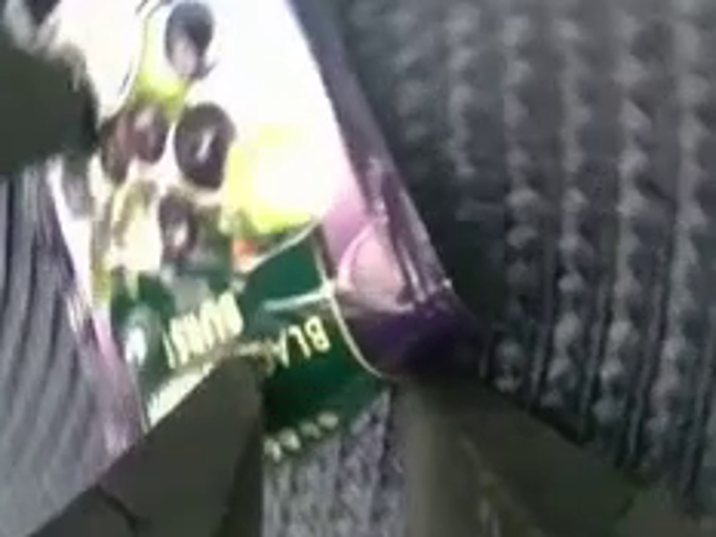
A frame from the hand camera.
Prompt: So how far away from us is point (210, 415) in this picture in centimeters?
Response: 8.5

Prompt: Point (419, 164) — depth in centimeters?
Response: 10.1

Prompt: which of point (118, 320) and point (459, 424) does the camera see from farther away
Response: point (118, 320)

